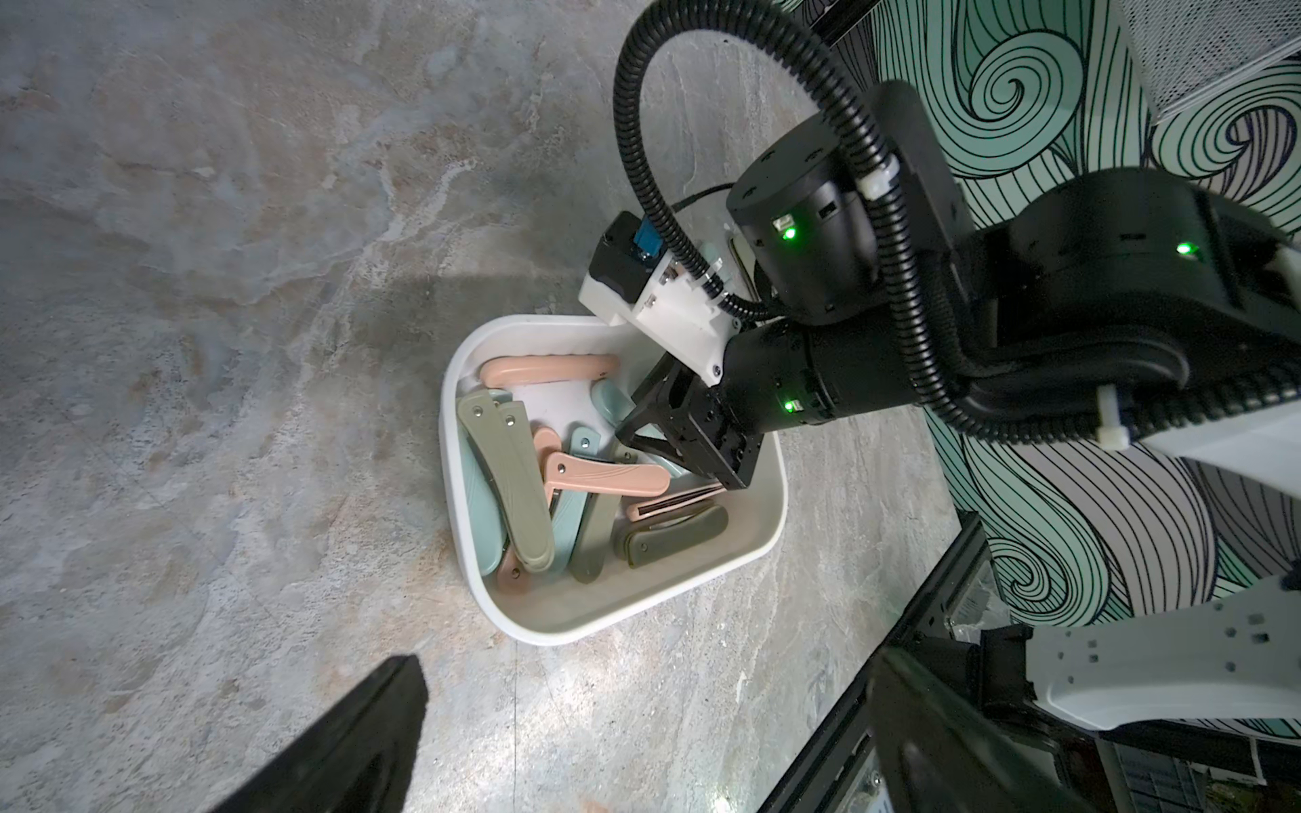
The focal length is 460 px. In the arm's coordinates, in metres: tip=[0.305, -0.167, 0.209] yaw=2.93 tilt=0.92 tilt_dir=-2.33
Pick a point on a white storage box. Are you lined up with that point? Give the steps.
White storage box: at (597, 620)
Where the gripper would land if lowered vertically: (438, 600)
Error right in the image: about 0.073 m
Error up in the image: about -0.010 m
Image right, in the arm's axes = (cos(yaw), sin(yaw)) = (cos(2.93), sin(2.93)) = (-0.978, 0.210)
Image up, in the arm's axes = (-sin(yaw), cos(yaw)) = (-0.210, -0.978)
Move = error right * image right + error up * image up = 0.073 * (-0.978, 0.210) + (-0.010) * (-0.210, -0.978) = (-0.069, 0.025) m
New position = tip + move = (0.305, -0.167) + (-0.069, 0.025) = (0.236, -0.142) m
Distance to move = sqrt((-0.069)^2 + 0.025^2) = 0.073 m
Lined up (within 0.02 m)? 0.073 >= 0.02, so no
